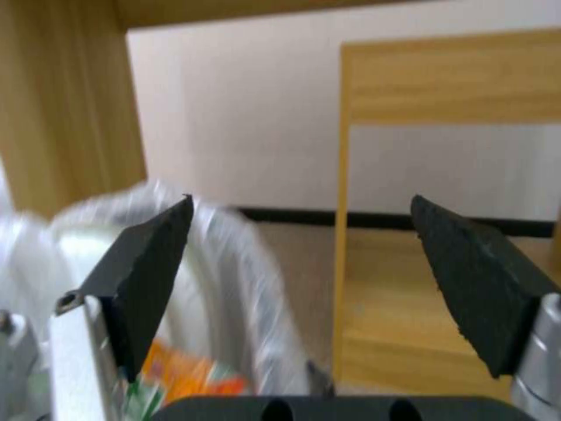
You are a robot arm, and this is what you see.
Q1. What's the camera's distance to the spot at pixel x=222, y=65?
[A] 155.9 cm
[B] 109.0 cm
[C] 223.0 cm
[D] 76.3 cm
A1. B

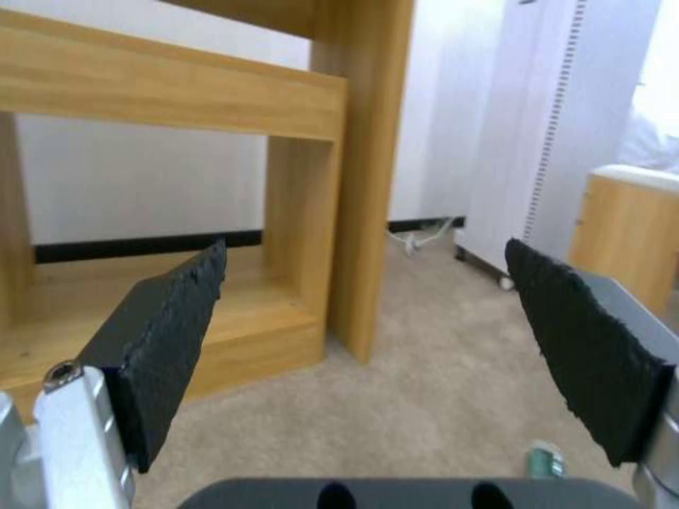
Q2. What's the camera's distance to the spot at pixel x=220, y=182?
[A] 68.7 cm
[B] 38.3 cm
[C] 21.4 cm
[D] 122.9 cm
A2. D

